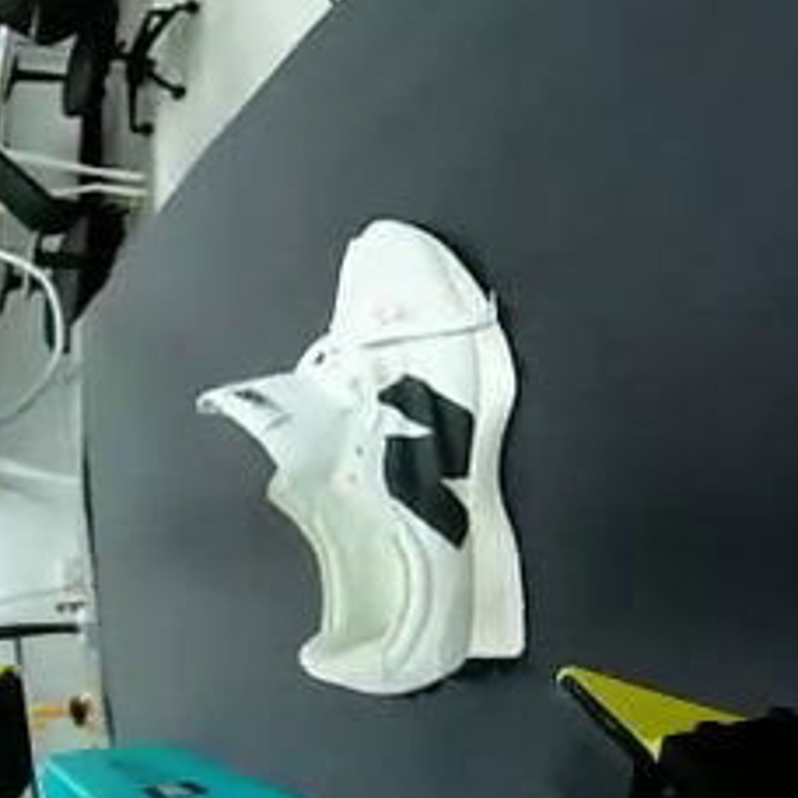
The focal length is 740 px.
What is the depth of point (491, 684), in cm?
42.1
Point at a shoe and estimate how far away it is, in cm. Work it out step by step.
Location: (379, 435)
Opposite edges: (332, 320), (468, 658)
Size in pixels = √((468 − 332)² + (658 − 320)²) = 364 px
Real size ≈ 21.5 cm
Distance from the camera = focal length × real size / size in pixels = 740 × 21.5 / 364 = 43.7 cm
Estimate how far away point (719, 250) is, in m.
0.309
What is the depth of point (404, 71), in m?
0.518
